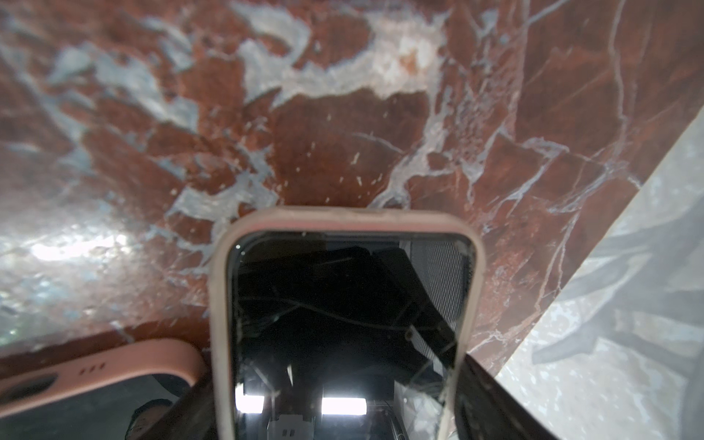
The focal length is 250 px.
Question: Up or down, and how much, to bring the fingers in line with the pink-cased phone near 157,356 in the wrist camera picture? Report lengths in inches.
Answer: It's 0.8 inches up.

Question: Would you say the pink-cased phone near 157,356 is left or right of the gripper?
Answer: It's left for the pink-cased phone near 157,356.

